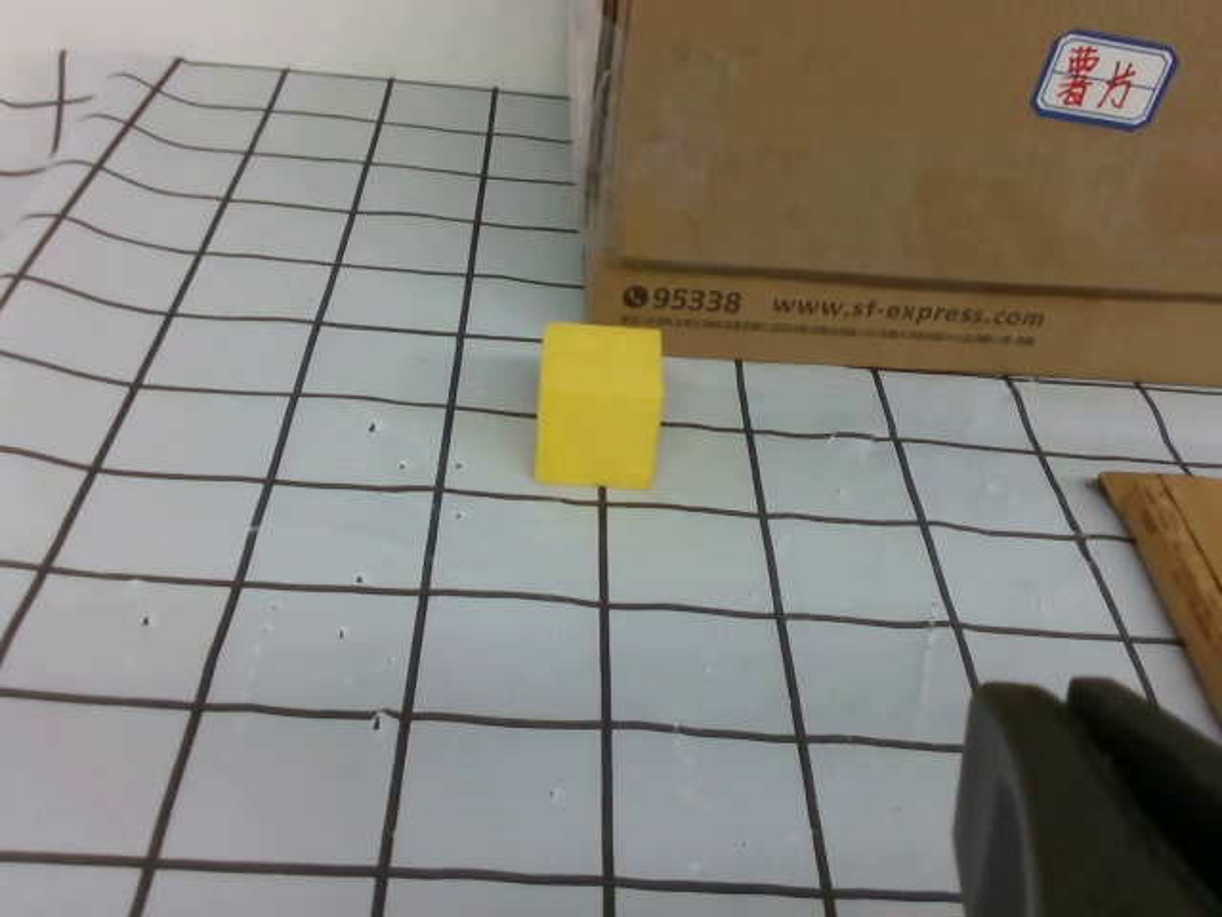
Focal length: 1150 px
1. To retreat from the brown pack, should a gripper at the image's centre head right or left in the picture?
Left
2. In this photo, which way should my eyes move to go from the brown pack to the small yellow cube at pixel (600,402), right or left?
Left
